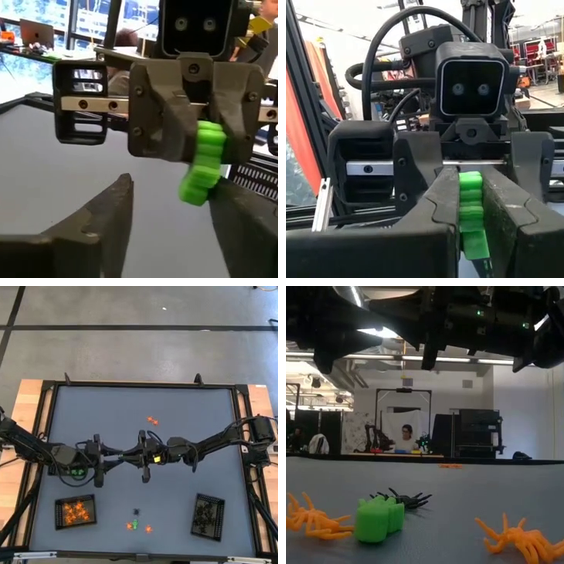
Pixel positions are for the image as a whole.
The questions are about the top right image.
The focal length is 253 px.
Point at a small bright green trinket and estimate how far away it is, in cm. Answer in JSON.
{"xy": [470, 205], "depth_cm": 9.5}
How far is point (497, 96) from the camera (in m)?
0.185
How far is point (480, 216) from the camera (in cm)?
9.4
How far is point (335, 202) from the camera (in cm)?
51.0
